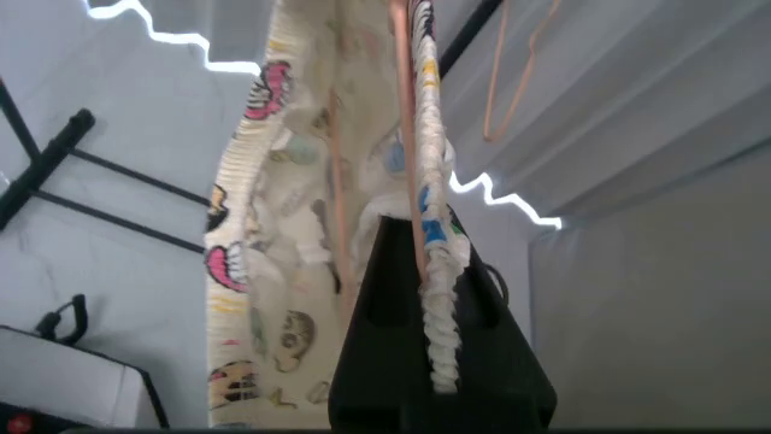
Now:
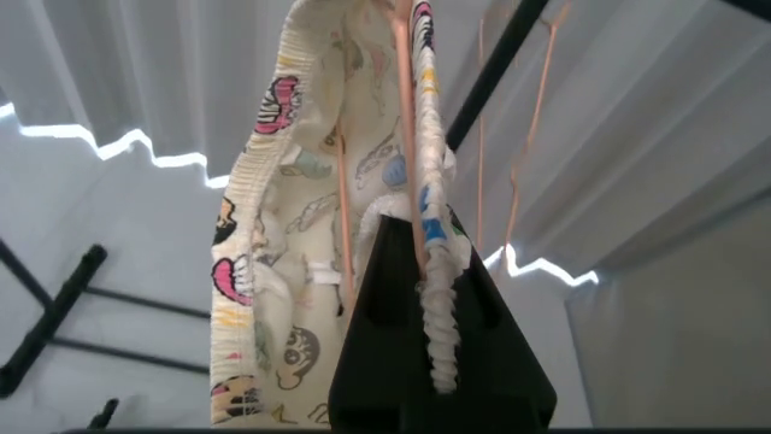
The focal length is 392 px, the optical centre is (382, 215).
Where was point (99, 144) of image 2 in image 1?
[93, 4]
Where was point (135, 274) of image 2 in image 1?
[123, 145]
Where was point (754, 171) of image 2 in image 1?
[721, 137]
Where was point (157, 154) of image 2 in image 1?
[155, 29]
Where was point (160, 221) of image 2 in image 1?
[152, 98]
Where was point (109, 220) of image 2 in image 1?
[97, 87]
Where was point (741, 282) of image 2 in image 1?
[684, 236]
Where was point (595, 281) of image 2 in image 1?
[558, 227]
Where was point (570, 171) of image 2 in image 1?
[561, 109]
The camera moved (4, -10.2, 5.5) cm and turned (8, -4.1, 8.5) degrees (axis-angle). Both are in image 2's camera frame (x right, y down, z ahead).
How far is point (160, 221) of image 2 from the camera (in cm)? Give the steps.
In image 1: (152, 98)
Lens distortion: small
Corrected for the turn = (152, 98) rotated by (-8, 4.1, -8.5) degrees = (184, 189)
Shift in y = 189 - 221 = -32 px
Pixels from centre = 189 - 215 = -26 px
Depth = (focal length * move down - pixels from centre * move ahead) / shift = (392 * (-10.2) - (-26) * 5.5) / (-32) = (-3998.4 - (-143)) / (-32) = -3855.4 / (-32) = 120.5 cm
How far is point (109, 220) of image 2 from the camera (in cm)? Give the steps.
In image 1: (97, 87)
Lens distortion: small
Corrected for the turn = (97, 87) rotated by (-8, 4.1, -8.5) degrees = (134, 187)
Shift in y = 187 - 220 = -33 px
Pixels from centre = 187 - 215 = -28 px
Depth = (focal length * move down - pixels from centre * move ahead) / shift = (392 * (-10.2) - (-28) * 5.5) / (-33) = (-3998.4 - (-154)) / (-33) = -3844.4 / (-33) = 116.5 cm
